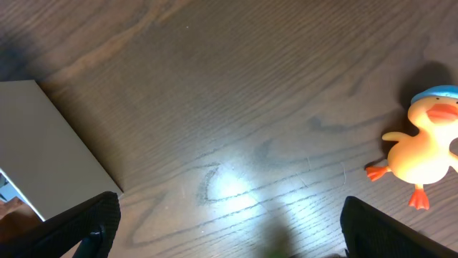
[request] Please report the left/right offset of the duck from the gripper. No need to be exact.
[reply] right by 193 millimeters
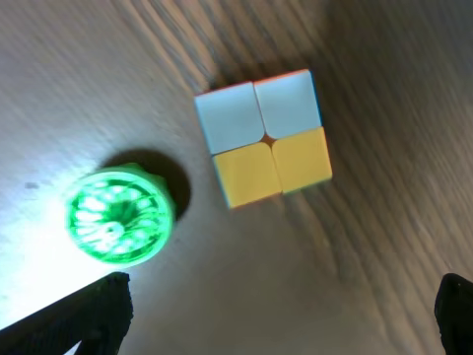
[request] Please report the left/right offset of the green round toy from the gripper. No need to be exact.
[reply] left by 75 millimeters
